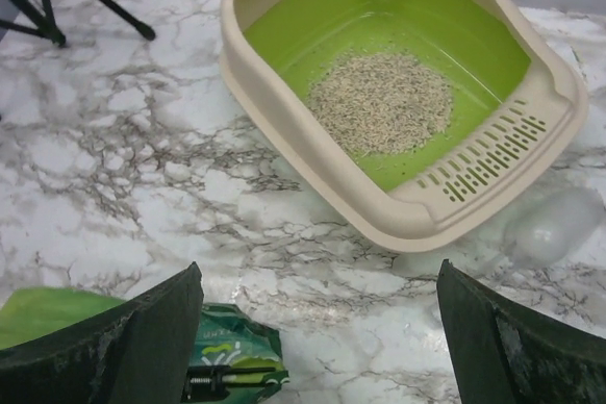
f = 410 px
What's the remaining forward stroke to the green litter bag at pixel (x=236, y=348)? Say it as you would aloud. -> two inches
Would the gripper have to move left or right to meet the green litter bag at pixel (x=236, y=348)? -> left
